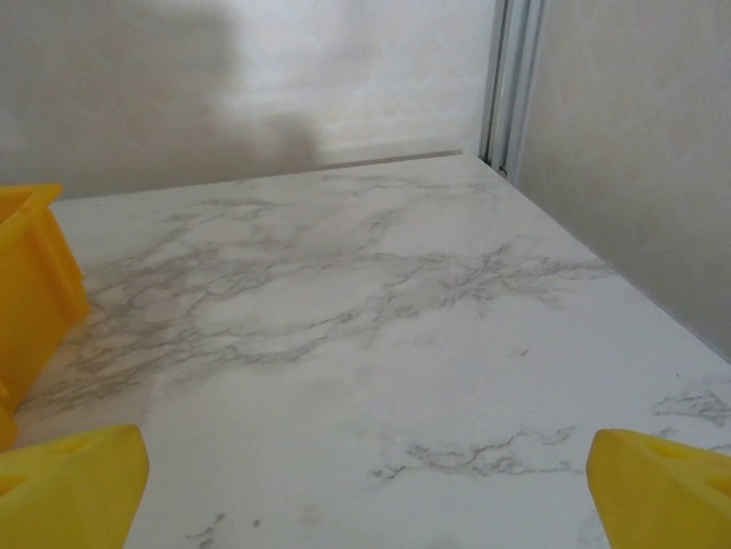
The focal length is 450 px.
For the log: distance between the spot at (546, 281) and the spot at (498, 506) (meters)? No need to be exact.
I get 0.17 m.
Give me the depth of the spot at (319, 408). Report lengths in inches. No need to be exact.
The depth is 9 in.
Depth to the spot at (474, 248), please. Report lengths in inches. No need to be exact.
Somewhere near 13 in.
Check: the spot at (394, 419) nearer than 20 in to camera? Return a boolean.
true
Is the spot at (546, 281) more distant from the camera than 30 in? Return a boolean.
false
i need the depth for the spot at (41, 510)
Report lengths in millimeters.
Roughly 66 mm.
